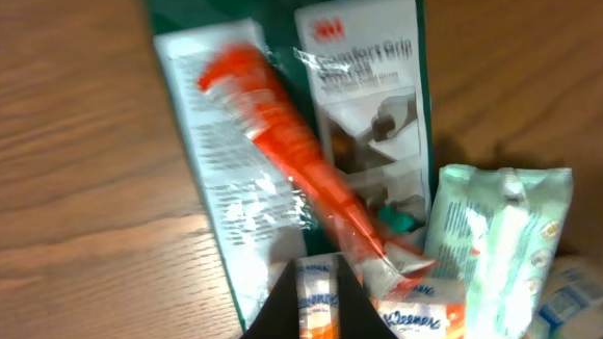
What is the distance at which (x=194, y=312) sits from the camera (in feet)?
0.754

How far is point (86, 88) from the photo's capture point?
0.181 m

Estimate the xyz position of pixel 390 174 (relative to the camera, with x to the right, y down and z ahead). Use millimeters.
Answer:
(50, 3, 187)

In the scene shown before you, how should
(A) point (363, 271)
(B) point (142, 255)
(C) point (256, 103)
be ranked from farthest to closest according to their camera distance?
(B) point (142, 255)
(A) point (363, 271)
(C) point (256, 103)

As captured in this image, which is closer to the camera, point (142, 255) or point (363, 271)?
point (363, 271)

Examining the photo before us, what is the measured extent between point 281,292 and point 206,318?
0.602 ft

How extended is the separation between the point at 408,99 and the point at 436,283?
0.338 ft

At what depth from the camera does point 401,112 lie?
17.8 centimetres

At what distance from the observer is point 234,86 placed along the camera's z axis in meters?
0.161

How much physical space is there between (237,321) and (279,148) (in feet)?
0.453

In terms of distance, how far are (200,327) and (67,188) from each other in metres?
0.123

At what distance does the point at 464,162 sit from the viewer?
0.198 m

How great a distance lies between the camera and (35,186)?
19.8 centimetres

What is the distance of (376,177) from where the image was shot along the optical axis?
0.611ft

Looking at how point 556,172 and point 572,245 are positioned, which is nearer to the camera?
point 556,172

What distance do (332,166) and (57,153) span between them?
0.154 metres

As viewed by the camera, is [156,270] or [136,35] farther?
[156,270]

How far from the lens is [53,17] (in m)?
0.169

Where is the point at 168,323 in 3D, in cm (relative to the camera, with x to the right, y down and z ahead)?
(-9.0, 10.5, 23.2)

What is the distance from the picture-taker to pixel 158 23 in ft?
0.539

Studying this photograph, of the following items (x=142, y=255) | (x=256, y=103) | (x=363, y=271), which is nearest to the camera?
(x=256, y=103)

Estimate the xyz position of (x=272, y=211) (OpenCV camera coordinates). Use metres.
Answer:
(-0.016, 0.024, 0.191)

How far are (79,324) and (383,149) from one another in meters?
0.230
